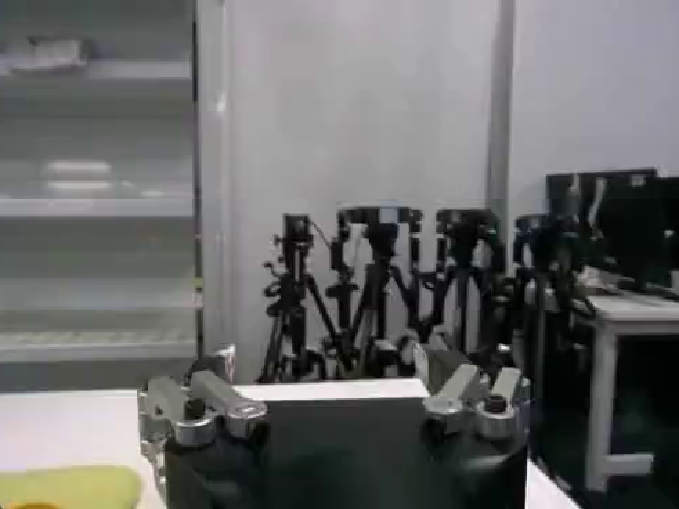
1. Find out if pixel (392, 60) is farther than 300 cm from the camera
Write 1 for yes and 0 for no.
0
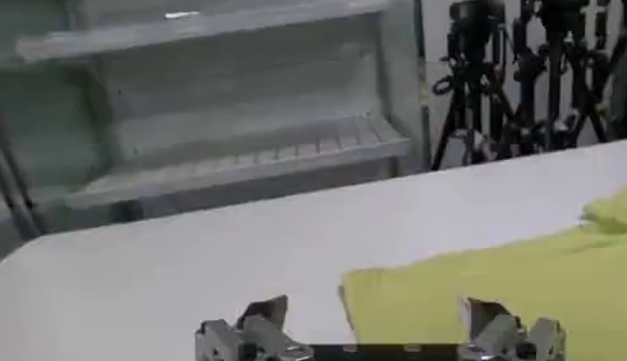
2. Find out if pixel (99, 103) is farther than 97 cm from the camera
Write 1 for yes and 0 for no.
1
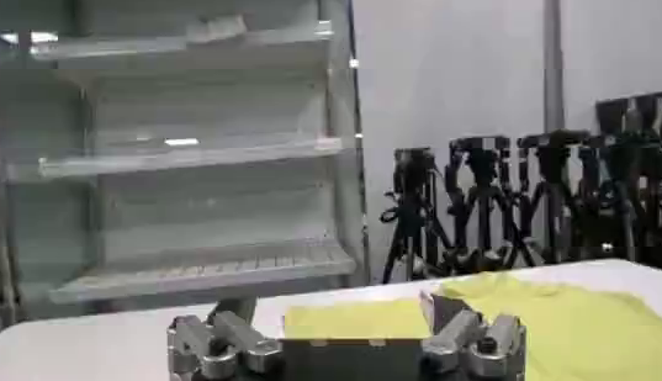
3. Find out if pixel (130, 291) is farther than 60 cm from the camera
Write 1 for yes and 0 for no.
1
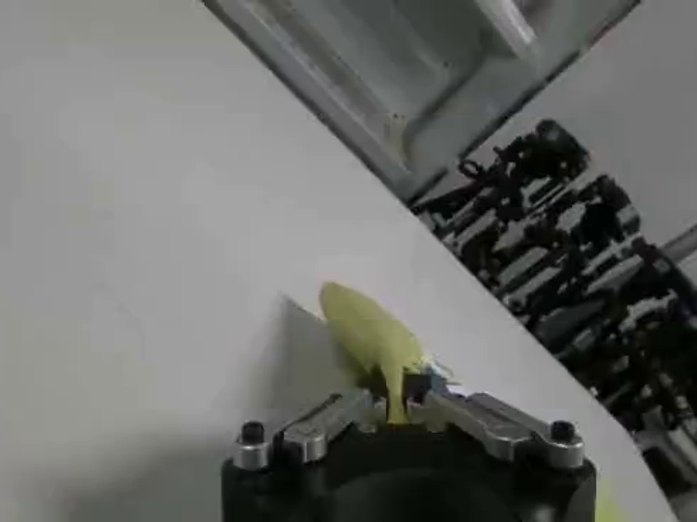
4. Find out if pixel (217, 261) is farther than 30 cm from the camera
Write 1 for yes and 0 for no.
0
